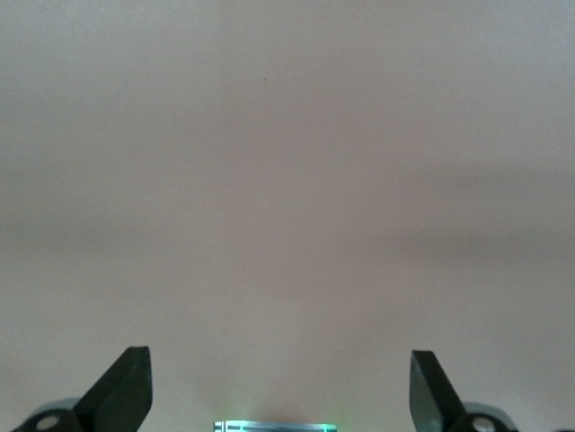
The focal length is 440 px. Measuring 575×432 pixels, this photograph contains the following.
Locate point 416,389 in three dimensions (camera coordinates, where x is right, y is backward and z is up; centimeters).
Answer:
(4.1, -14.1, -5.5)

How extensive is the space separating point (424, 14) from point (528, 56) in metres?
0.141

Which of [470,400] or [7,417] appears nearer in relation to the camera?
[470,400]

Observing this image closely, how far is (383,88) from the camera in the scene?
532 millimetres

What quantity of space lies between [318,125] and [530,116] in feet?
0.885

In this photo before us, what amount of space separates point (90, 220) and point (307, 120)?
0.323 meters

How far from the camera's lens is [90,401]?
120mm

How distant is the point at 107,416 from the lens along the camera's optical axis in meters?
0.124

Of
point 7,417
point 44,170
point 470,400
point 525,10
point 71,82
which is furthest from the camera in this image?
point 7,417

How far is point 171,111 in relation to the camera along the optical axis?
0.554 m

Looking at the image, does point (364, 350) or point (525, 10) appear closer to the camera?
point (525, 10)

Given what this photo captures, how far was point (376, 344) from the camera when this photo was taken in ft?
2.161

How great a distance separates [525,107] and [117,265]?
0.582m

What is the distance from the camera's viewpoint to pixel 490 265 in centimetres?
60.6

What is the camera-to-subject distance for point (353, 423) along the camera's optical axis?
710 mm

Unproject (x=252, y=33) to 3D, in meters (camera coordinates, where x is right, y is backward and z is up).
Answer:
(-0.042, -0.518, 0.217)

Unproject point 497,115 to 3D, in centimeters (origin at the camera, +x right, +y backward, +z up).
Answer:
(26.5, -53.6, 12.7)

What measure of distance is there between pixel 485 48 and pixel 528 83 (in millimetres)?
72

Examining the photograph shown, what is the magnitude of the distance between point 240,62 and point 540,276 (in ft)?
1.655

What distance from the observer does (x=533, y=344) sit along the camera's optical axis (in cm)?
64.7

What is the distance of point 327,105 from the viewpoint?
54.3 centimetres

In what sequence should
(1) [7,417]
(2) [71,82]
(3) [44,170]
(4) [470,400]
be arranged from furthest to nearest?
(1) [7,417] > (4) [470,400] > (3) [44,170] > (2) [71,82]

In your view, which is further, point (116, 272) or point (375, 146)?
point (116, 272)
